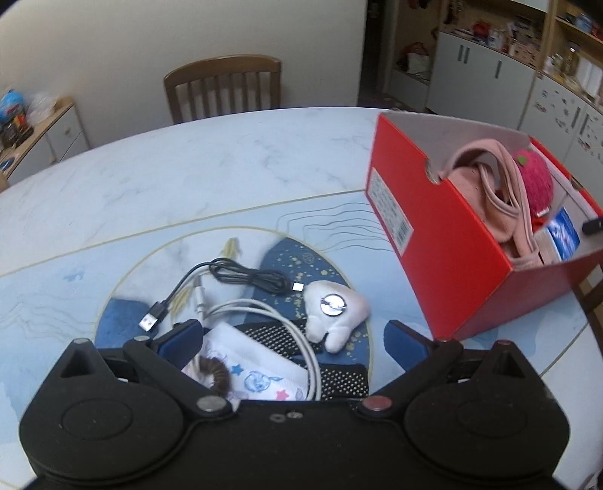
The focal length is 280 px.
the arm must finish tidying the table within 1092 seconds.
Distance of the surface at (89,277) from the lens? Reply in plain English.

Around 25.1 centimeters.

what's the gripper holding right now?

nothing that i can see

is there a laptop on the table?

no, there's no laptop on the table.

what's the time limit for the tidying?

the time limit is 1092 seconds.

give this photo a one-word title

clutter

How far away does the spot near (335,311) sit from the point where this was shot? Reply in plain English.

Close to 20.7 centimeters.

